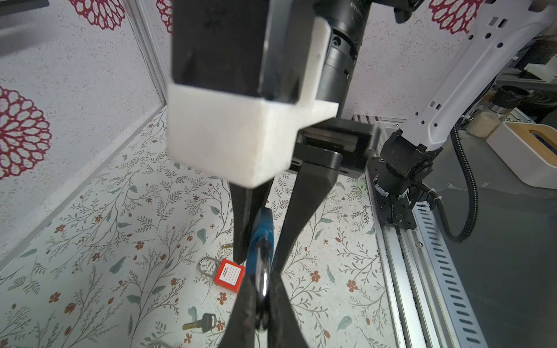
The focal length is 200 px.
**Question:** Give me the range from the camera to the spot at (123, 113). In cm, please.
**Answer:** about 59.7 centimeters

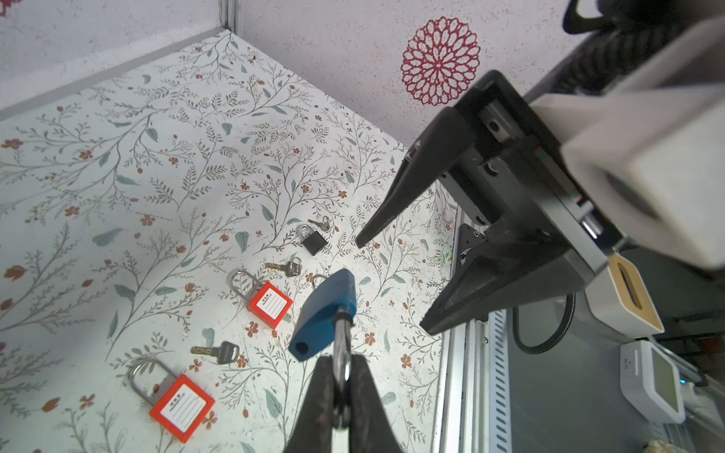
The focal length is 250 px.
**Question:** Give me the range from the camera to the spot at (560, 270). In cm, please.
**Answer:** about 11.8 centimeters

